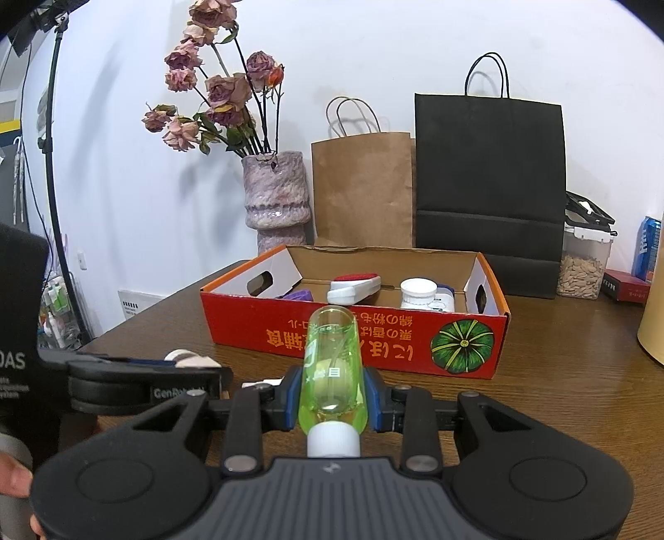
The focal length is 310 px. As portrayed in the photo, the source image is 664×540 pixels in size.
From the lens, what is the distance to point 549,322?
14.09 inches

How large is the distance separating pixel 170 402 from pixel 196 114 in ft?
2.170

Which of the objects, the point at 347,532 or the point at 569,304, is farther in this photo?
the point at 569,304

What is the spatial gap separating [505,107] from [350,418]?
50.2cm

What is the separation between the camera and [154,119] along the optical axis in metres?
0.521

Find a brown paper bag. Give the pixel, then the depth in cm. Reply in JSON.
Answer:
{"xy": [365, 187], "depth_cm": 53.7}

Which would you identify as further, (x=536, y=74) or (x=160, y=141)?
(x=160, y=141)

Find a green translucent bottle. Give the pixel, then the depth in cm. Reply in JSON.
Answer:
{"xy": [332, 366], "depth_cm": 13.3}

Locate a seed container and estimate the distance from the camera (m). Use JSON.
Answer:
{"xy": [583, 266], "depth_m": 0.398}

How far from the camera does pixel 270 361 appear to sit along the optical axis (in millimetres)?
330

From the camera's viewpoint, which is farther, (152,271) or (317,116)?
(152,271)

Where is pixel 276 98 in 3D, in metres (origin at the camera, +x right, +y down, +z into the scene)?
(-0.130, -0.457, 0.583)

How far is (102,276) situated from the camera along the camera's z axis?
114.2cm

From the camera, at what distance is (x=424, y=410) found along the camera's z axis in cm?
8.1

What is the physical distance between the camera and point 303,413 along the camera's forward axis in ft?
0.395

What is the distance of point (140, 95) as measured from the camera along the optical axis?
70.5 cm

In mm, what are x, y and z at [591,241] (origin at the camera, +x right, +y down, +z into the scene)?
(433, -98, 377)

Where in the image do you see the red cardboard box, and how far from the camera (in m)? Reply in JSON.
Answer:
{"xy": [374, 337], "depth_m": 0.288}

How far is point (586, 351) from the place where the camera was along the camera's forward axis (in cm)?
28.4

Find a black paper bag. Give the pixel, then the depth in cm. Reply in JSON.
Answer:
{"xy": [490, 179], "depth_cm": 41.4}

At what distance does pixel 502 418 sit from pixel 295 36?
2.544 feet

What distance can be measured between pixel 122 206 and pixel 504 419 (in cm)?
124.4
